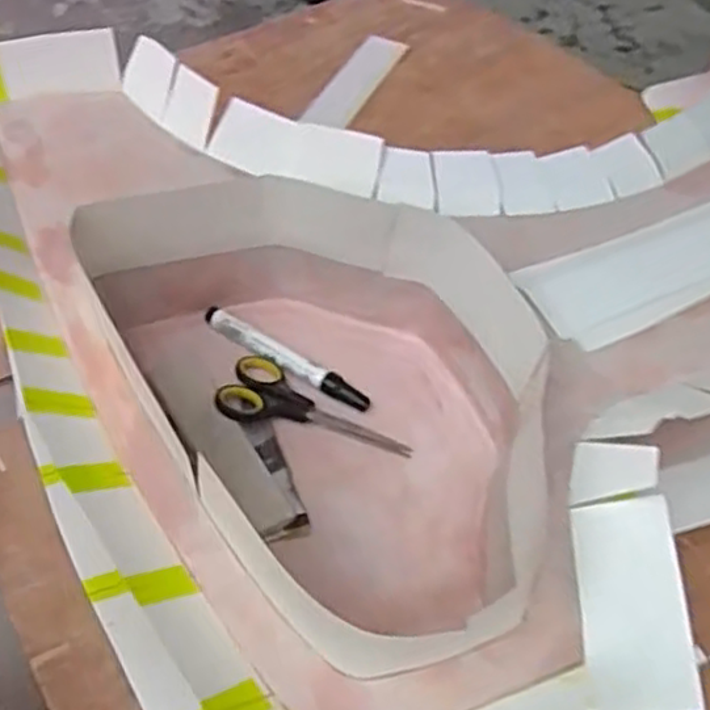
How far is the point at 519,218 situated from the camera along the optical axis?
2.045ft

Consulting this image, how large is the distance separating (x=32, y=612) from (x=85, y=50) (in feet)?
1.414

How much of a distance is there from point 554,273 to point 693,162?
0.579 feet

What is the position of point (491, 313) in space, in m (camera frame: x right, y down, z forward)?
(0.091, -0.028, 0.569)

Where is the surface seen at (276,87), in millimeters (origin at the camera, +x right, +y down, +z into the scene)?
(-97, -323, 999)

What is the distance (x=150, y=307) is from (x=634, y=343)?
0.340 m

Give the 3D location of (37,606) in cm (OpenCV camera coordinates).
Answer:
(-21.4, 16.9, 54.2)

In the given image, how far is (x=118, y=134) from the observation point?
0.646m

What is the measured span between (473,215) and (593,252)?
0.089 m

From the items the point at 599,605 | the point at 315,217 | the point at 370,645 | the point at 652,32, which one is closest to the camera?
the point at 370,645

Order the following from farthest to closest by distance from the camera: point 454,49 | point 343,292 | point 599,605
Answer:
point 454,49
point 343,292
point 599,605

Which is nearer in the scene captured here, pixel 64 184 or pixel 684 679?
pixel 684 679

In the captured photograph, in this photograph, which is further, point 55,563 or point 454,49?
point 454,49

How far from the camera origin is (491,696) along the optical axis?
0.407m

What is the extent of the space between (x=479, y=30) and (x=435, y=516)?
69.6 cm

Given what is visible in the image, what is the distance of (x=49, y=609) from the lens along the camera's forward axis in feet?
1.772

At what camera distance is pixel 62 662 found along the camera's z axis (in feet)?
1.700

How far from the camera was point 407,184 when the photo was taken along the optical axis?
2.056 ft

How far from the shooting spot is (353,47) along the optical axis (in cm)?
100.9

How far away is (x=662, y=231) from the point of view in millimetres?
629

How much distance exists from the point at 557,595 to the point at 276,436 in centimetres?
22.1

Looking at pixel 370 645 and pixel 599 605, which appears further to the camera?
pixel 599 605

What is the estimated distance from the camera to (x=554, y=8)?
1.576 meters
